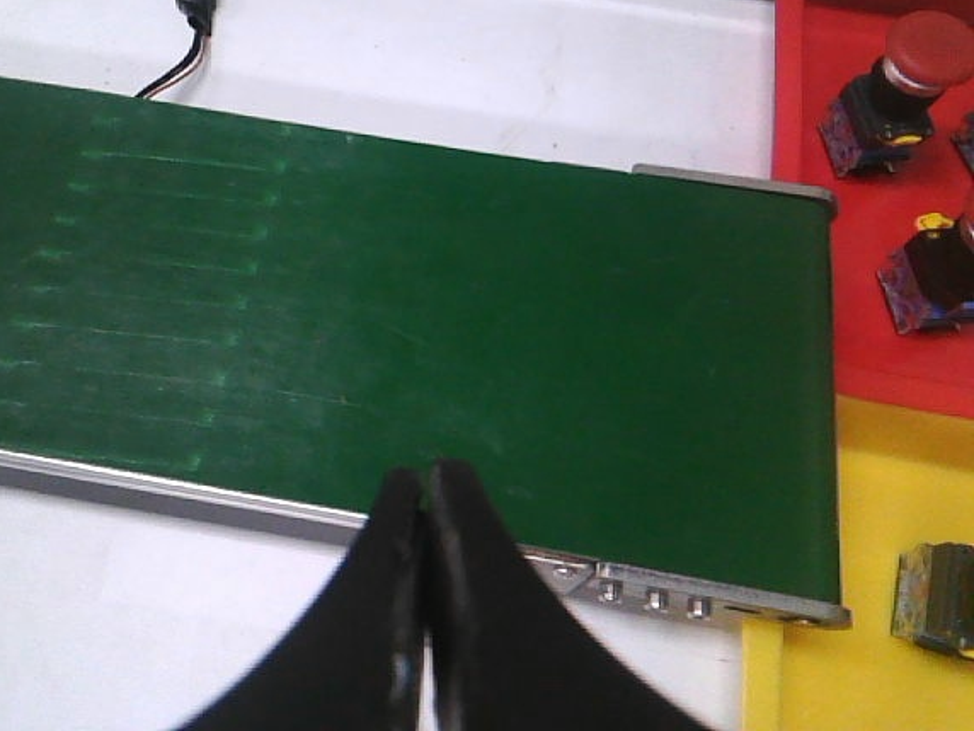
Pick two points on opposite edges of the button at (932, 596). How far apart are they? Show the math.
Real span ≈ 3.7 cm
Endpoints: (932, 544), (932, 650)
Apparent span = 650 - 544 = 106 px
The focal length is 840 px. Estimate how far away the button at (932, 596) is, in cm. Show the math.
Distance = focal length · real span / apparent span = 840 · 3.7 / 106 = 29.3 cm
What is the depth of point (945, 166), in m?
0.41
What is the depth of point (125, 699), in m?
0.31
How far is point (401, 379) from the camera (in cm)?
29.1
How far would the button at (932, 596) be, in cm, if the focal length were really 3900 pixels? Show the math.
Distance = focal length · real span / apparent span = 3900 · 3.7 / 106 = 136.1 cm
